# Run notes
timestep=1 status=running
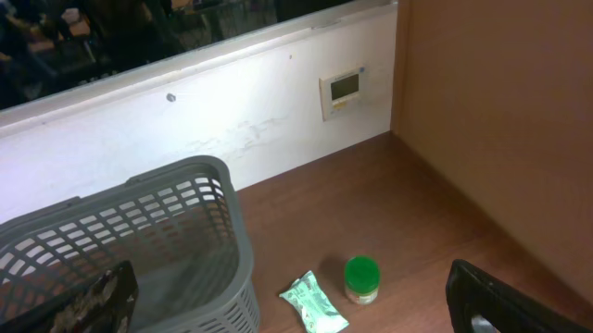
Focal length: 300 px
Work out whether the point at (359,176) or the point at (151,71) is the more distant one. the point at (359,176)
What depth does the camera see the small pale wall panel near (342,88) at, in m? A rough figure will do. approx. 0.78 meters
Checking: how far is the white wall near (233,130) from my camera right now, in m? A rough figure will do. approx. 0.74 meters
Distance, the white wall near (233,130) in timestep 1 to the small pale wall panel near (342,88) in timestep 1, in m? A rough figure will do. approx. 0.30 meters
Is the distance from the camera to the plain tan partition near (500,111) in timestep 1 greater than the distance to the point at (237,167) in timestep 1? no
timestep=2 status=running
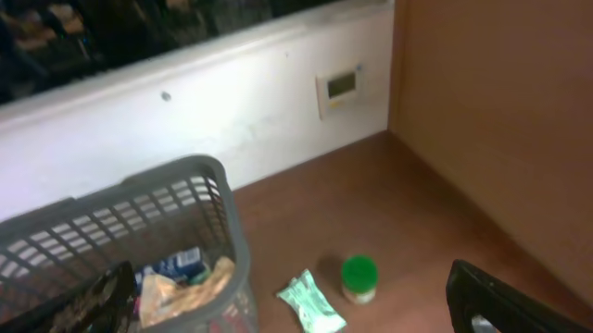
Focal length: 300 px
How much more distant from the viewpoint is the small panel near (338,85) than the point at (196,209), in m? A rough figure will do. approx. 0.14 meters
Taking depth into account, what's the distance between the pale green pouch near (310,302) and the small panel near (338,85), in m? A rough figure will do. approx. 0.51 meters
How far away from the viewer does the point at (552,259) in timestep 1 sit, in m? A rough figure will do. approx. 0.58 meters
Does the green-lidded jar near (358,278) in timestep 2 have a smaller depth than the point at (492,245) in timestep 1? yes
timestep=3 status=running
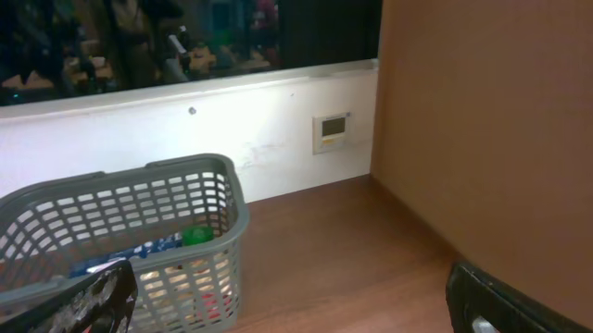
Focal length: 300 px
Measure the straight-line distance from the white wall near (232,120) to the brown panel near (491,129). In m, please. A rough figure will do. approx. 0.62 meters
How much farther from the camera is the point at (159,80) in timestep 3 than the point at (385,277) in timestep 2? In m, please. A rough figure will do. 0.14 meters
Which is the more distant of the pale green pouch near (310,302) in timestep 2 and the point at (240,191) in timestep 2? the point at (240,191) in timestep 2
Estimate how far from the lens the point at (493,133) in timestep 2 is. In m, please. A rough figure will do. approx. 0.60 meters
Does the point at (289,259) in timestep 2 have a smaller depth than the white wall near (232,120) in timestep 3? yes
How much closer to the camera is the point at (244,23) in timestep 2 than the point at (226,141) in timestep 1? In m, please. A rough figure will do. 0.11 meters
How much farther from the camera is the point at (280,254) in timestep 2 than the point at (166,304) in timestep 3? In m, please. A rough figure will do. 0.21 meters
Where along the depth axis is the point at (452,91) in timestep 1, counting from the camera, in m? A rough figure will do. approx. 0.67 meters
